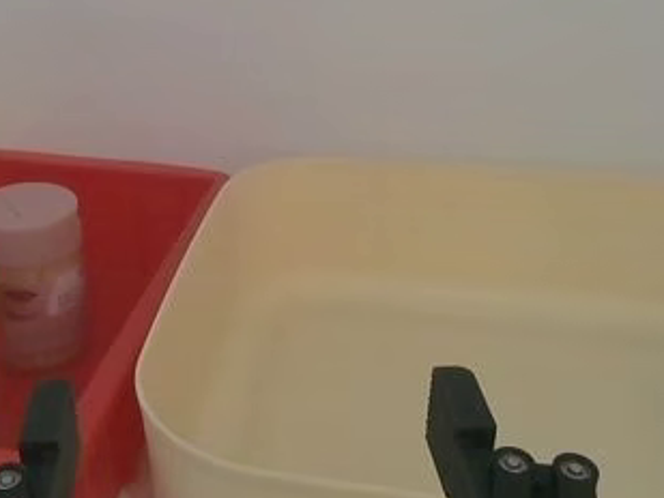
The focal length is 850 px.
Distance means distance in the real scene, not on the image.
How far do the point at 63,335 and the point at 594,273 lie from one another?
285 millimetres

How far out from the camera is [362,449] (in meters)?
0.378

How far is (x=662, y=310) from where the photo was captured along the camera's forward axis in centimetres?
48.6

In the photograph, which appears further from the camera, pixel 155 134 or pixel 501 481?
pixel 155 134

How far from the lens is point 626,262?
0.481 meters

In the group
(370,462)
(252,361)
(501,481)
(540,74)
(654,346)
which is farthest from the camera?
(540,74)

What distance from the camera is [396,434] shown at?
1.273 feet

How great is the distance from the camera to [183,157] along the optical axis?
1.783 feet

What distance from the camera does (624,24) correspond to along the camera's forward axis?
1.608 ft

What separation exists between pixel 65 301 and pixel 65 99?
192 mm

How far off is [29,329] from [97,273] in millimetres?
100

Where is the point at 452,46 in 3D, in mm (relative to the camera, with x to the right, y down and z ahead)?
(68, -118, 501)

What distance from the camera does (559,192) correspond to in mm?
469

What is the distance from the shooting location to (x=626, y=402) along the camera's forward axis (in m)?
0.422

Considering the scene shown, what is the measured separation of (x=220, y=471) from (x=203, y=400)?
13.9 centimetres

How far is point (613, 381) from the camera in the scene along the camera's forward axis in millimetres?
436

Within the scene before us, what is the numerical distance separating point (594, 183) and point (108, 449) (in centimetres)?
29.3

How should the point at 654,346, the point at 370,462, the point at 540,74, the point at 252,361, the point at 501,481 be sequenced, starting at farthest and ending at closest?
the point at 540,74 → the point at 654,346 → the point at 252,361 → the point at 370,462 → the point at 501,481

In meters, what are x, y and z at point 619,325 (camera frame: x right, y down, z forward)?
(0.151, 0.040, 0.479)

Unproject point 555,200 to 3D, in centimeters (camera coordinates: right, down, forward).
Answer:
(11.7, -2.6, 47.0)

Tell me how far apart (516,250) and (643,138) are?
0.109 meters

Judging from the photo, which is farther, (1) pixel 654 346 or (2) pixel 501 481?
(1) pixel 654 346

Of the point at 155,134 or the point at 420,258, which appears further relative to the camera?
the point at 155,134
